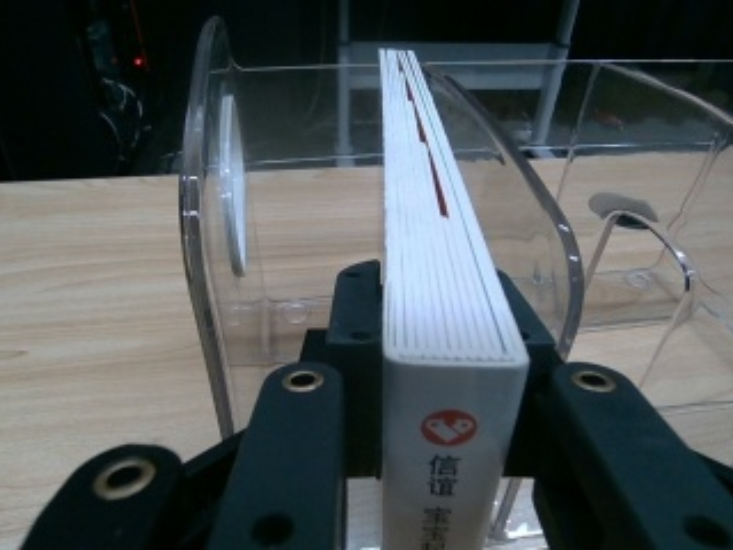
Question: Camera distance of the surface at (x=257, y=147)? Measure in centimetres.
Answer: Roughly 21.0 centimetres.

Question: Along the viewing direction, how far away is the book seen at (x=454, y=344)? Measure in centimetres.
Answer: Roughly 6.9 centimetres.

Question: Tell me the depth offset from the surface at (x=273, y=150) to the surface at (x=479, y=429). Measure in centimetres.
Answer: Roughly -14.0 centimetres.

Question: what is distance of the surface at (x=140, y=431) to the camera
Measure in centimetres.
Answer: Roughly 20.9 centimetres.

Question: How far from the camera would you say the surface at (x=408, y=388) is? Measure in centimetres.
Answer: Roughly 6.8 centimetres.

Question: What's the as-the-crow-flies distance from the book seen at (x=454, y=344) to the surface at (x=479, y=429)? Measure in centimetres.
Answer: Roughly 1.4 centimetres.

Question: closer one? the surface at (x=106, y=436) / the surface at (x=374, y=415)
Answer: The surface at (x=374, y=415).

